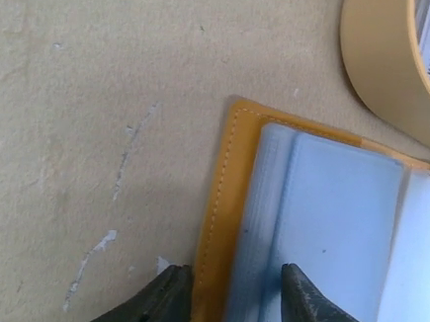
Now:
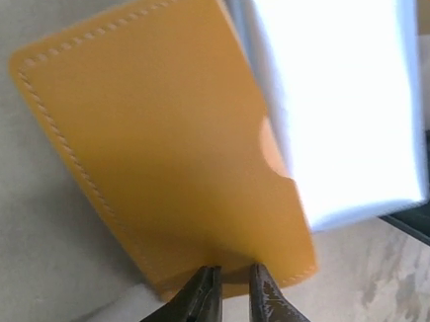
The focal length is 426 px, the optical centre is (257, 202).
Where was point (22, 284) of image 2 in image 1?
out of view
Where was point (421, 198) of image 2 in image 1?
out of view
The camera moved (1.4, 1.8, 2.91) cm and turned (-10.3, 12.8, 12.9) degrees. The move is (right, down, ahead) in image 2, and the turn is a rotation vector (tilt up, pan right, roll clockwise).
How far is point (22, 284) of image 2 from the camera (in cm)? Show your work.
Match in image 1: out of view, so can't triangulate
Estimated depth ≈ 12.7 cm
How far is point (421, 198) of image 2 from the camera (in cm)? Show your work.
Match in image 1: out of view, so can't triangulate
Estimated depth ≈ 16.6 cm
